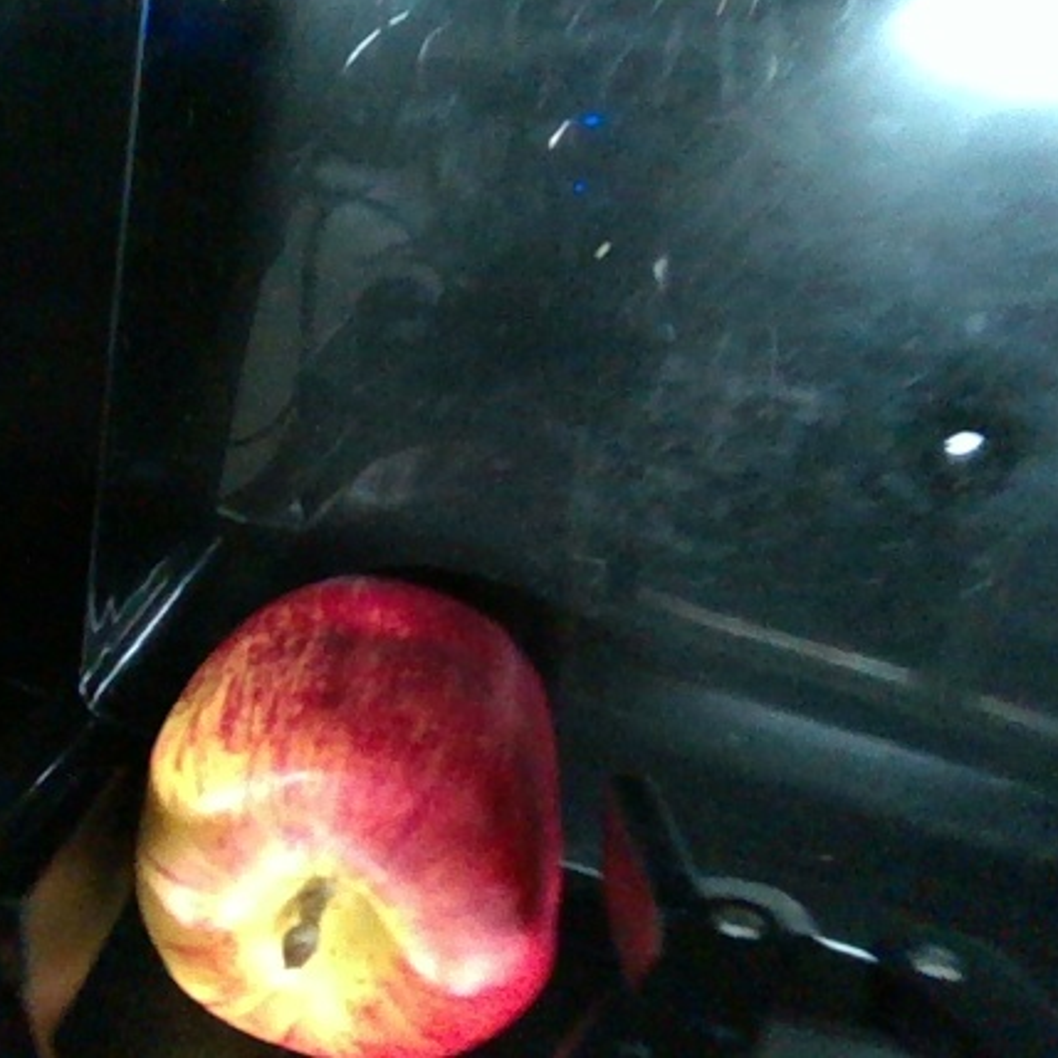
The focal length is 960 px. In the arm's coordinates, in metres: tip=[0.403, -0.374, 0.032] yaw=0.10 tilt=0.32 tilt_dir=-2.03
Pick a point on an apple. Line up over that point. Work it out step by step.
Apple: pixel (342, 821)
Going straight down, the gripper lands at: (363, 837)
Offset right in the image ≈ 0.003 m
Offset up in the image ≈ 0.024 m
Image right, in the arm's axes = (cos(yaw), sin(yaw)) = (cos(0.10), sin(0.10)) = (0.995, 0.100)
Image up, in the arm's axes = (-sin(yaw), cos(yaw)) = (-0.100, 0.995)
Move = offset right × image right + offset up × image up = 0.003 × (0.995, 0.100) + 0.024 × (-0.100, 0.995) = (0.001, 0.024) m
New position = tip + move = (0.403, -0.374) + (0.001, 0.024) = (0.404, -0.350) m
Length of the move = √(0.001² + 0.024²) = 0.024 m
Already lined up (within 0.02 m)? 0.024 ≥ 0.02, so no
